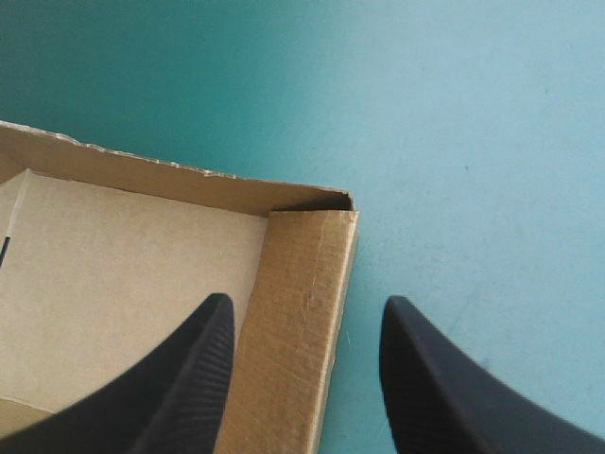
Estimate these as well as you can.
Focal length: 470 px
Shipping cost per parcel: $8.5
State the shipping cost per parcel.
$8.5
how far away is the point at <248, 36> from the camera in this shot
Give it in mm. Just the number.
400
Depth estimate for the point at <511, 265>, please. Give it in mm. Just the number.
338
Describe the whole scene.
An open, empty-looking cardboard box sits on a plain blue-green surface, partly cut off by the left edge of the view. Two dark gripper fingers reach in from the bottom, one of them overlapping the box.
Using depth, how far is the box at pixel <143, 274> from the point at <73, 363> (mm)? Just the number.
76
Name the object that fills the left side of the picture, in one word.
Box
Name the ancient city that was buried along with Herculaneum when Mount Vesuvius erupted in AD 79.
Pompeii
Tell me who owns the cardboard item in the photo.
The photo doesn't show who owns it, so I can't tell.
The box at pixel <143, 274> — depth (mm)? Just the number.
346
